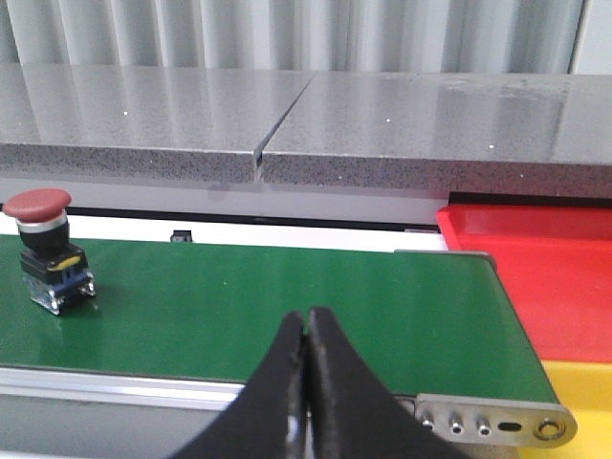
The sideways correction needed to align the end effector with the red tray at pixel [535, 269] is 23.3 cm right.
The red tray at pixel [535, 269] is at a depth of 48.7 cm.
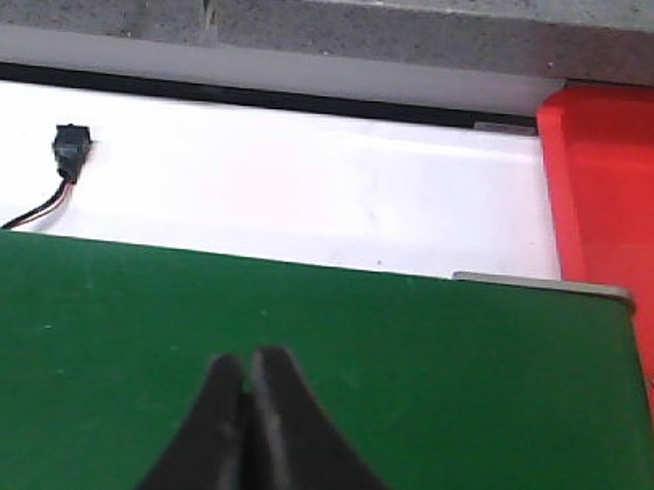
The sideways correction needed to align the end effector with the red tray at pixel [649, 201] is 24.0 cm right.
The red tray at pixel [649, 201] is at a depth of 48.1 cm.
